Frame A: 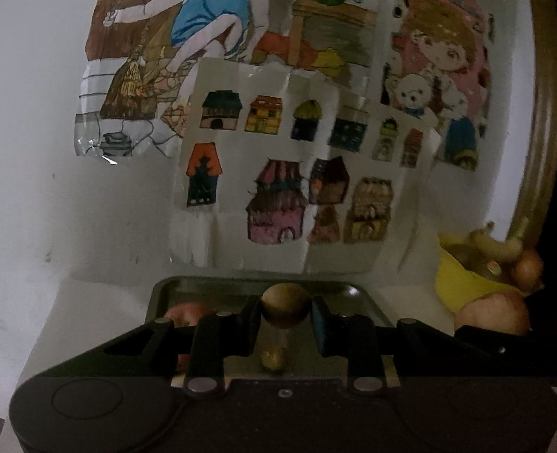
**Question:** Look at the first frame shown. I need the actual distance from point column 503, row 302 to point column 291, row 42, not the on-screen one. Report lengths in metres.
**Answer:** approx 0.353m

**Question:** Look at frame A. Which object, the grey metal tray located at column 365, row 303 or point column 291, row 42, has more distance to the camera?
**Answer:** It's the grey metal tray located at column 365, row 303.

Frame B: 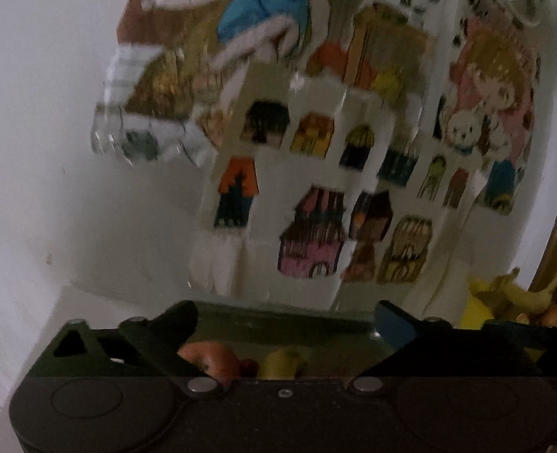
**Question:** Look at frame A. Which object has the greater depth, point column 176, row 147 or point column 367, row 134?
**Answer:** Looks like point column 367, row 134.

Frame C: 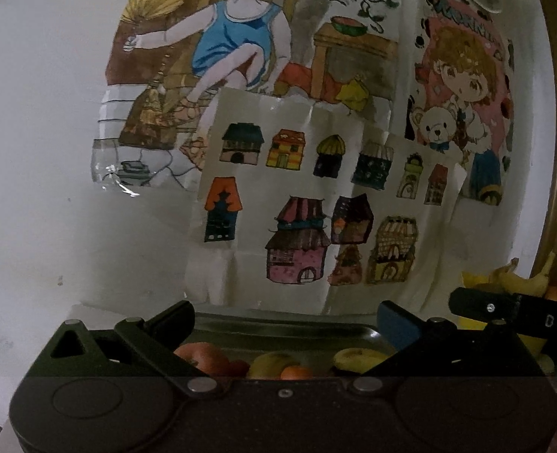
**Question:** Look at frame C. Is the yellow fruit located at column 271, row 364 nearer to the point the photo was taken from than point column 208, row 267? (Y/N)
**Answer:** Y.

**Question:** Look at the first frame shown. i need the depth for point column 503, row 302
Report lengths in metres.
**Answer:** It's 0.147m away.

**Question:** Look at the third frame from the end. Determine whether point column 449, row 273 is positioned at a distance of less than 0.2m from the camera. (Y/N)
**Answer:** N.

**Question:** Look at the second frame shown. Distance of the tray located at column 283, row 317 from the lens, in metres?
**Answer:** Looks like 0.358m.

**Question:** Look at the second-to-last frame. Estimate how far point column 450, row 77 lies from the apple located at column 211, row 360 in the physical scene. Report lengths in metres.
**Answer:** Straight line: 0.438m.

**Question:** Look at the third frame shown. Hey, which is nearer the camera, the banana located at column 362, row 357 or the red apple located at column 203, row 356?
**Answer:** It looks like the red apple is nearer.

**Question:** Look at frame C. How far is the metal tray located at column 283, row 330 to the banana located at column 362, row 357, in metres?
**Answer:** Just about 0.115m.

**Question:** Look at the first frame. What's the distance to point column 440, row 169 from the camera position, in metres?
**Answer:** 0.424m, roughly.

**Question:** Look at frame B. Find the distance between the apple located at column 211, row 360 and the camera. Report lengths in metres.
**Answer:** 0.208m or so.

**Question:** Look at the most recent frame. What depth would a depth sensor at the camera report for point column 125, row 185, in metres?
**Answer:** Estimated at 0.310m.

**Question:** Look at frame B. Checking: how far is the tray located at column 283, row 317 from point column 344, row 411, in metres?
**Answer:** approx 0.320m

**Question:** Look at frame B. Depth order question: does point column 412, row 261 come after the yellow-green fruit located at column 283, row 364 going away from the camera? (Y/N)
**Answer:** Y.

